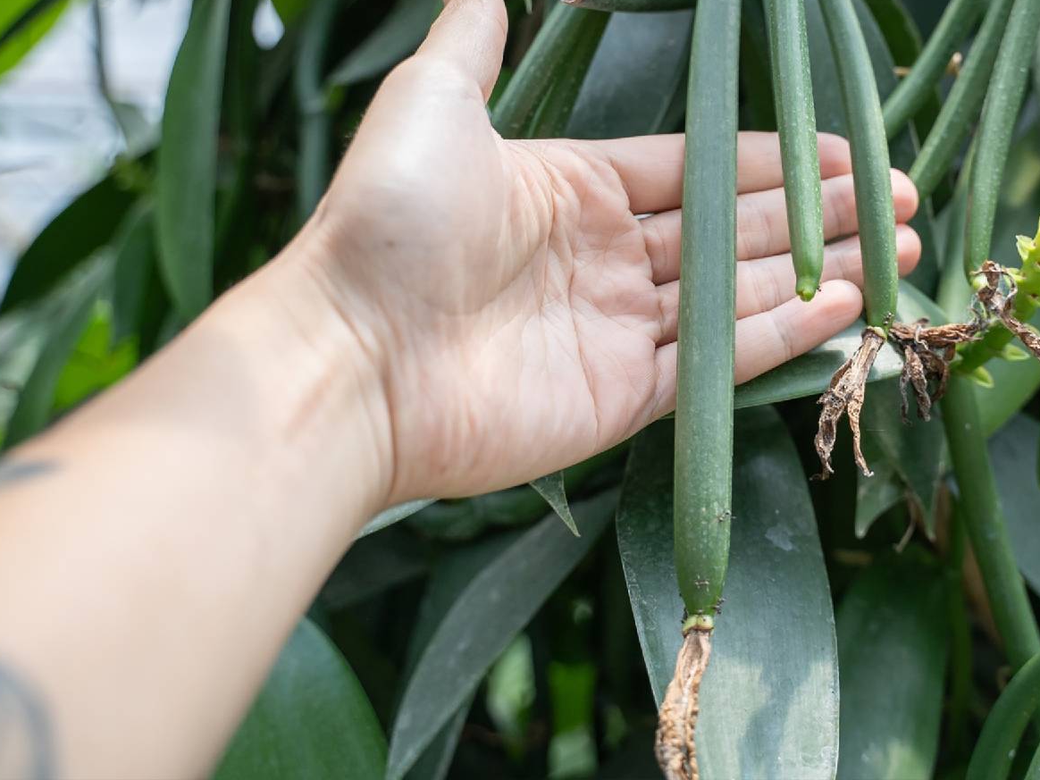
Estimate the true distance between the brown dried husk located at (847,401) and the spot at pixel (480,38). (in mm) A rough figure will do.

134

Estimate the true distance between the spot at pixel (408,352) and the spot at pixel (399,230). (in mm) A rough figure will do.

33

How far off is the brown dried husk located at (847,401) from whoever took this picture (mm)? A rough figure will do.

390

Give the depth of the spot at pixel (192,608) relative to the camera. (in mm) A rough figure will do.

340

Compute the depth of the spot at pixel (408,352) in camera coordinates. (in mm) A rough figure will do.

403

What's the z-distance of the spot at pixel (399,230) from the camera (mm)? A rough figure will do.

390

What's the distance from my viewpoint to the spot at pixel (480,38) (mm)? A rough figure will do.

422

